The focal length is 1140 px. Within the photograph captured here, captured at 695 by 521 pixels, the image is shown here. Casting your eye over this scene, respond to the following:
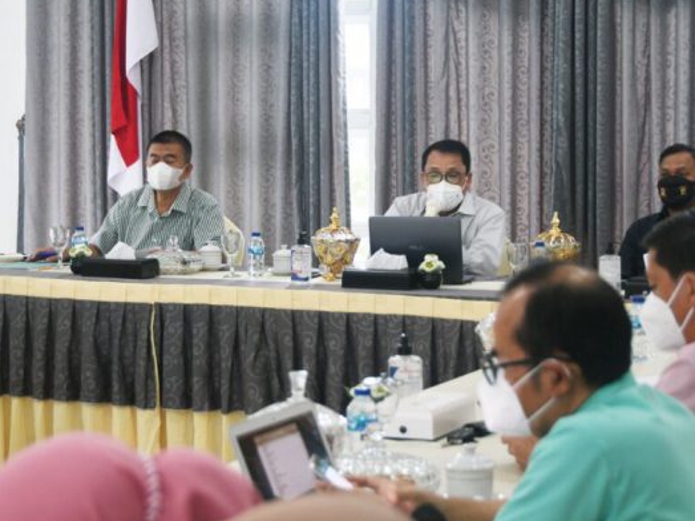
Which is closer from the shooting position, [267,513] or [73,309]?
[267,513]

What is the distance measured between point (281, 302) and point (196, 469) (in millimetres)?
3217

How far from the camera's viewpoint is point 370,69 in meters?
6.05

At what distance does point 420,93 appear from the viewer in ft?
18.9

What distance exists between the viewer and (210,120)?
6219mm

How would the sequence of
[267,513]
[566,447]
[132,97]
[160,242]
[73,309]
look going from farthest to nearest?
[132,97] → [160,242] → [73,309] → [566,447] → [267,513]

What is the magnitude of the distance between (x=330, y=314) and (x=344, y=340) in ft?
0.36

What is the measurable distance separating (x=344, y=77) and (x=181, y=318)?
6.96ft

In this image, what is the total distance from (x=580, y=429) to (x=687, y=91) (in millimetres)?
4358

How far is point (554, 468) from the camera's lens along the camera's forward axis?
1.33 metres

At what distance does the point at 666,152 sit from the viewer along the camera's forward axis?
472cm

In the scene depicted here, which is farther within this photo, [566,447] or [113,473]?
[566,447]

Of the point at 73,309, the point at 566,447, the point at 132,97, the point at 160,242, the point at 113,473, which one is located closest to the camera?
the point at 113,473

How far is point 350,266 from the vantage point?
14.9ft

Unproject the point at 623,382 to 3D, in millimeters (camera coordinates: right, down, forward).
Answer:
(356, 157, 1463)

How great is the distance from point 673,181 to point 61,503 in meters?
4.13

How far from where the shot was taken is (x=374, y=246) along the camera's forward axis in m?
4.32

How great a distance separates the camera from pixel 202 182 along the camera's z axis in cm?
630

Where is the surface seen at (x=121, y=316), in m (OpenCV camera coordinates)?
(-0.85, 0.21, 4.32)

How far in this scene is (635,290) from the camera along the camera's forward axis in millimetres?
3932

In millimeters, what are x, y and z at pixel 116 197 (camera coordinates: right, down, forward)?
(-1284, -351, 6363)

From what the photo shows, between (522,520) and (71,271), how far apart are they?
3.64 m

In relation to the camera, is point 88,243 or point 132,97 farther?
point 132,97
